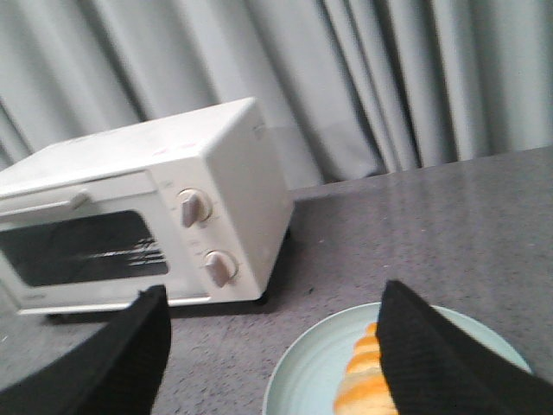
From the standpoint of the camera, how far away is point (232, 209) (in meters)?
0.425

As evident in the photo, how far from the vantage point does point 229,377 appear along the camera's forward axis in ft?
1.342

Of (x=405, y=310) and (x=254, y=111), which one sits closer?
(x=405, y=310)

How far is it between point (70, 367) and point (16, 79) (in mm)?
873

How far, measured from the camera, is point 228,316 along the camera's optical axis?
0.492 m

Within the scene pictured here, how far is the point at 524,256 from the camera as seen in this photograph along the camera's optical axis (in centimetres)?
44.2

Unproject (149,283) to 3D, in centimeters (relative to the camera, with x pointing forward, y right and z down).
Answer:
(49.3, -15.2, 9.8)

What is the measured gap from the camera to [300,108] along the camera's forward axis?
28.85 inches

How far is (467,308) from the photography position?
0.401m

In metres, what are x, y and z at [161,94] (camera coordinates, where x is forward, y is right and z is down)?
(0.733, -0.205, -0.179)

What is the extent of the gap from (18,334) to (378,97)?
0.623 metres

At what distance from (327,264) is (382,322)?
1.384 ft

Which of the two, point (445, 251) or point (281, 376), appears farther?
point (445, 251)

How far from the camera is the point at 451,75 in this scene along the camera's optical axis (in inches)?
25.04

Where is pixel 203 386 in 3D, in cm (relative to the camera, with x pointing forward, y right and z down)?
(40.7, -7.3, 18.0)

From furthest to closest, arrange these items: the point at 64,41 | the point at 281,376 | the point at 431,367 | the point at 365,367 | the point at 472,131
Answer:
the point at 64,41 → the point at 472,131 → the point at 281,376 → the point at 365,367 → the point at 431,367

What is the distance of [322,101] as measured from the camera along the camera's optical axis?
28.15 inches

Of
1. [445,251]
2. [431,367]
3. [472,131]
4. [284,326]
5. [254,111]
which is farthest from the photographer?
[472,131]

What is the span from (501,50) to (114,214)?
1.897 ft

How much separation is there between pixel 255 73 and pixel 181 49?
5.75 inches

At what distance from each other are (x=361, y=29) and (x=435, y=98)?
0.156 metres

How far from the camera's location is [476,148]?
67.1 cm

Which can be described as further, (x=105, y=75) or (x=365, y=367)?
(x=105, y=75)
